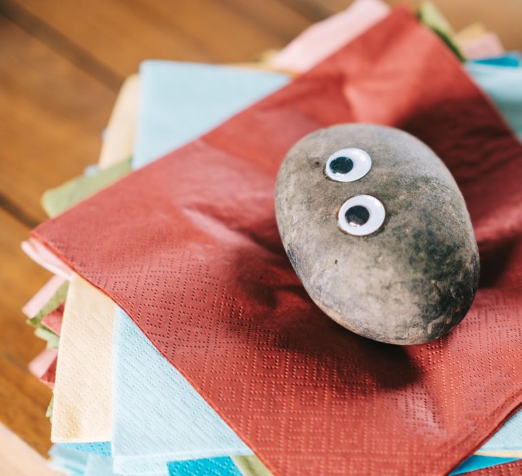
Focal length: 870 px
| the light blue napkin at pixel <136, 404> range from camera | 299 mm |
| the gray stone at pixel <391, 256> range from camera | 284 mm |
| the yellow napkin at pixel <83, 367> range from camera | 313 mm |
